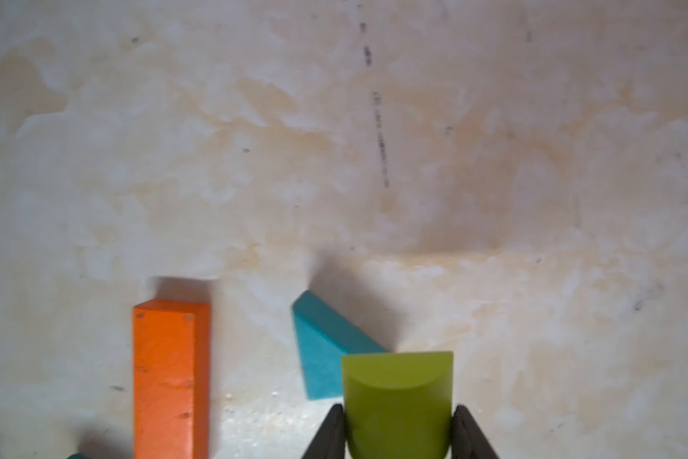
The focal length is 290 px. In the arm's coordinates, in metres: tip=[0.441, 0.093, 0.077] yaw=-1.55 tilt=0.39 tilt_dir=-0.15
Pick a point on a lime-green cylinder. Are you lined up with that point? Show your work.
Lime-green cylinder: pixel (396, 381)
Where the gripper would land: (388, 427)
Gap right in the picture ≈ 0.001 m
Gap up in the picture ≈ 0.019 m
Picture right, in the arm's axes = (cos(yaw), sin(yaw)) = (cos(-1.55), sin(-1.55)) = (0.021, -1.000)
Picture up, in the arm's axes = (-sin(yaw), cos(yaw)) = (1.000, 0.021)
Move = gap right * picture right + gap up * picture up = 0.001 * (0.021, -1.000) + 0.019 * (1.000, 0.021) = (0.019, -0.001) m
New position = tip + move = (0.441, 0.093) + (0.019, -0.001) = (0.460, 0.092) m
Distance to move = sqrt(0.019^2 + (-0.001)^2) = 0.019 m
Lined up (within 0.02 m)? 0.019 < 0.02, so yes
